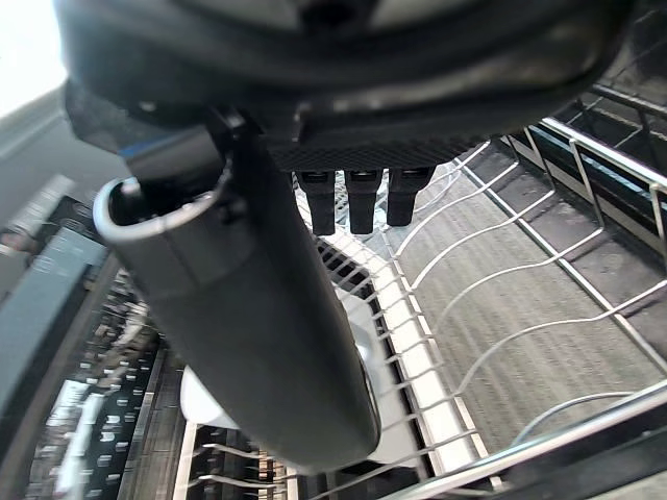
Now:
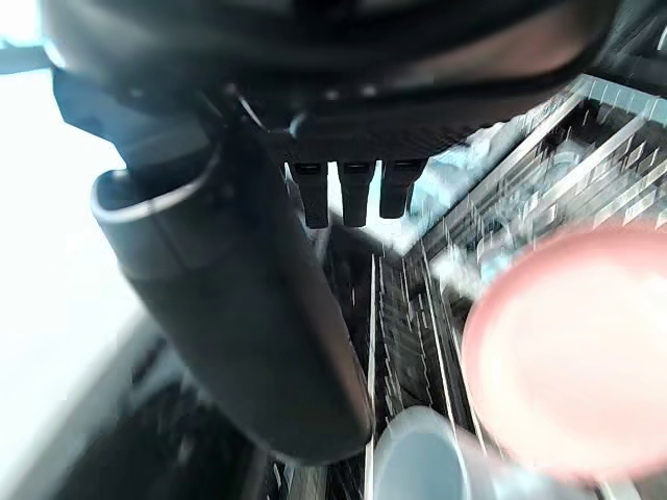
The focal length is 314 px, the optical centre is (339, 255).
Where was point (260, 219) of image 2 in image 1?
on the gripper
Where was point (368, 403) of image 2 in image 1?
on the gripper
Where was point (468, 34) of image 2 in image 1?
on the gripper
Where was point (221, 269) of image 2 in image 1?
on the gripper
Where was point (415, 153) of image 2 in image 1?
on the gripper
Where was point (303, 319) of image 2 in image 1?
on the gripper
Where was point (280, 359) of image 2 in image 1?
on the gripper
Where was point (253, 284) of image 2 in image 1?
on the gripper
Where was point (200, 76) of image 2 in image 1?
on the gripper
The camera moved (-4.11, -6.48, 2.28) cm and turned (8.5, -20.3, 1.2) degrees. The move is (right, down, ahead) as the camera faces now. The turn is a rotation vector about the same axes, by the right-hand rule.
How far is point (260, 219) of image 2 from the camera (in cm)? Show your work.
Same point in image 1: it moves with the camera, so can't triangulate
Depth by eye ≈ 5.4 cm
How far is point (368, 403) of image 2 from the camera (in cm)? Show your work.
Same point in image 1: it moves with the camera, so can't triangulate
Depth by eye ≈ 8.9 cm
